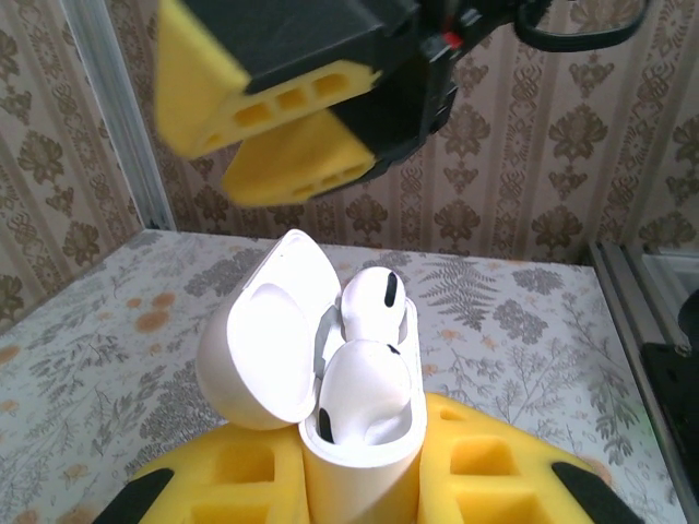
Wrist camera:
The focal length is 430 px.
In camera coordinates, the surface at (54, 66) has a depth of 0.588 m.
The actual distance between the surface at (497, 190) and the white charging case located at (354, 474) is close to 0.595 m.
Between the surface at (497, 190) and the white charging case located at (354, 474), the object deeper in the scene is the surface at (497, 190).
From where the picture was taken, the surface at (301, 427) is about 0.067 m away.
The camera is separated from the surface at (40, 272) by 0.598 m.
